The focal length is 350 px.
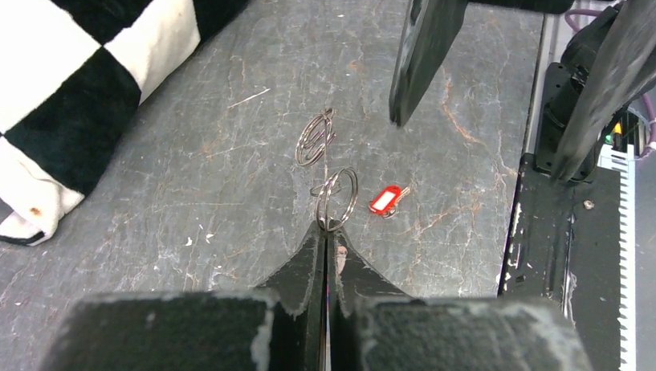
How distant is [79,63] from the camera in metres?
0.386

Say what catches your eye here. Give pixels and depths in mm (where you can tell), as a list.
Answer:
- red-headed key (385,199): 422 mm
- keyring (336,199)

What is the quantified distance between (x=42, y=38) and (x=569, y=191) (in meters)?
0.618

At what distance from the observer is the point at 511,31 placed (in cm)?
56.2

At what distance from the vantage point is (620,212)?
0.401 metres

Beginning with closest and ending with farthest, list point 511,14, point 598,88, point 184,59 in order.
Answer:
point 598,88
point 184,59
point 511,14

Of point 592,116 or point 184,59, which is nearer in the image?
point 592,116

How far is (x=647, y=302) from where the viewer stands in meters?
0.354

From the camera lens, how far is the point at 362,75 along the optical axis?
0.532 meters

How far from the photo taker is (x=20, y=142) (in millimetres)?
384

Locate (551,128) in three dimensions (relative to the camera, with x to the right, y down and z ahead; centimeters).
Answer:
(29.7, -7.5, 45.6)

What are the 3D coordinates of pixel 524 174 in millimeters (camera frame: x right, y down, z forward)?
(249, -14, 435)

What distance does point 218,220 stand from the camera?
16.92 inches

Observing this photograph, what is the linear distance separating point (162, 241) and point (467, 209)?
371 mm

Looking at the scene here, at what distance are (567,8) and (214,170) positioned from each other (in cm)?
41.5

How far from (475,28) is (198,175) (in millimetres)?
497

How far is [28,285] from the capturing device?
0.405m

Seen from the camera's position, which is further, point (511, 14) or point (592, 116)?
point (511, 14)
